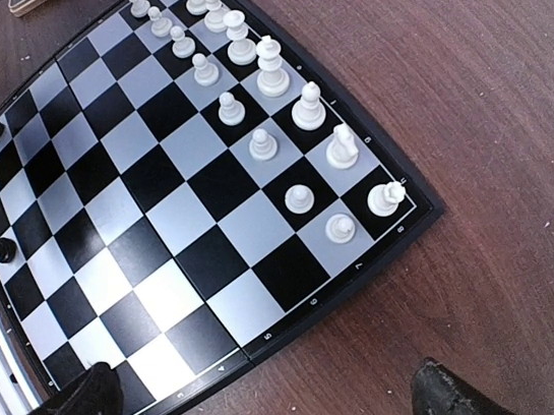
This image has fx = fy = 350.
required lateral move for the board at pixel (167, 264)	left
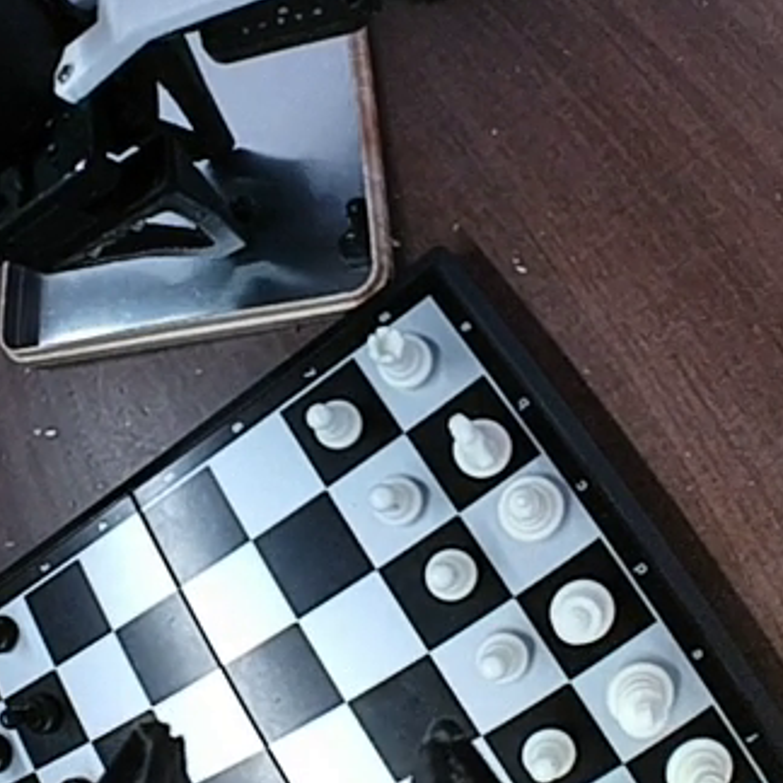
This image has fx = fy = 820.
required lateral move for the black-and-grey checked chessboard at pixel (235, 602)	left
